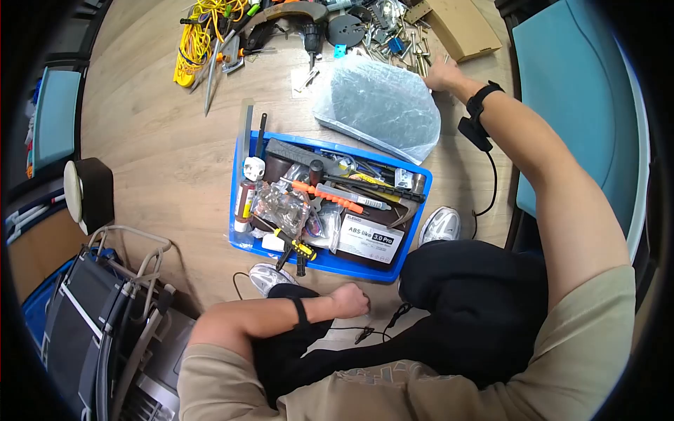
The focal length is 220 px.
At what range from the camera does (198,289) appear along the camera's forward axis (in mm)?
686

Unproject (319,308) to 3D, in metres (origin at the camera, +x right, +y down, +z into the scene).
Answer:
(-0.032, 0.202, 0.424)

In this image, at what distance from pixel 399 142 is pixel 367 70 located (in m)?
0.163

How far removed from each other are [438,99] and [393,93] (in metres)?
0.182

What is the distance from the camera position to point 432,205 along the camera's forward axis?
0.534m

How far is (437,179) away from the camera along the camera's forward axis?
1.680 ft

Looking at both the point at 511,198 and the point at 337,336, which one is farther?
the point at 337,336

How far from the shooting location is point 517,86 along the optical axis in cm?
36.2

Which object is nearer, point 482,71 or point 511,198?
point 482,71

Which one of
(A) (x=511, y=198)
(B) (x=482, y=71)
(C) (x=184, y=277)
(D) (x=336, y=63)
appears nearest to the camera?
(D) (x=336, y=63)

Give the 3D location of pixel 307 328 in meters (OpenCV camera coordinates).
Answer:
(-0.063, 0.269, 0.448)

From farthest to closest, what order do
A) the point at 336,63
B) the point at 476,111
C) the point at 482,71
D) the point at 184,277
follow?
the point at 184,277 → the point at 482,71 → the point at 336,63 → the point at 476,111

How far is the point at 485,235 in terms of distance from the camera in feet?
1.802

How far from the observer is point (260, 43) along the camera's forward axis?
0.403 m

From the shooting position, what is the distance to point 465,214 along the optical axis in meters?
0.537

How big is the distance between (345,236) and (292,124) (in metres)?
0.296

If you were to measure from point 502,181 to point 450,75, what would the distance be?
0.398m

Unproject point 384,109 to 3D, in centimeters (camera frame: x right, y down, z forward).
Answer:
(9.7, -20.1, 38.0)

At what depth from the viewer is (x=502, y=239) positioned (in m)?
0.552

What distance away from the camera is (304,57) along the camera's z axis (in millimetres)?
430

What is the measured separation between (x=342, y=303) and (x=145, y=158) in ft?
2.631

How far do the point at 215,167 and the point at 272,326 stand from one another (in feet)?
1.457

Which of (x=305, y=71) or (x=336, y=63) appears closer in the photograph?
(x=336, y=63)
